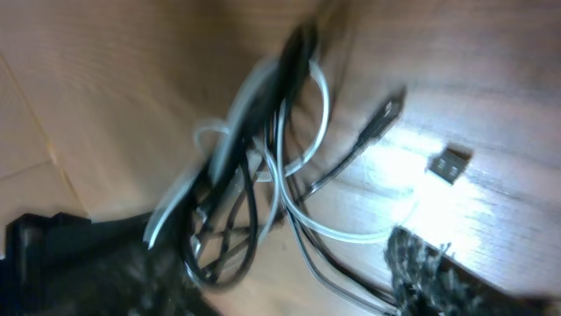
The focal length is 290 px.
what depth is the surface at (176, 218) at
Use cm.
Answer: 17.4 cm.
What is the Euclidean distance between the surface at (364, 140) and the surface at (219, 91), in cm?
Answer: 12.3 cm.
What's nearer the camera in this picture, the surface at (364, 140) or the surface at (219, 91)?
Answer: The surface at (364, 140).
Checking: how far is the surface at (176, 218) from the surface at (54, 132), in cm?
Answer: 68.5 cm.
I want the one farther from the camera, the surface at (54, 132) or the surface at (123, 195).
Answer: The surface at (54, 132).
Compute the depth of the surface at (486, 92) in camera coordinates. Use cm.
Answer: 11.9 cm.
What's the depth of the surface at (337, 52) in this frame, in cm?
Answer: 15.2 cm.
